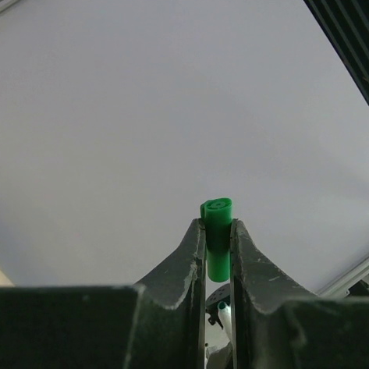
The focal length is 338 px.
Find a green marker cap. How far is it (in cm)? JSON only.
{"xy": [218, 236], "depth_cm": 14.2}
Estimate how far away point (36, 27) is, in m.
0.748
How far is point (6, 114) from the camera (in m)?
0.758
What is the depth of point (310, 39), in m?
0.837
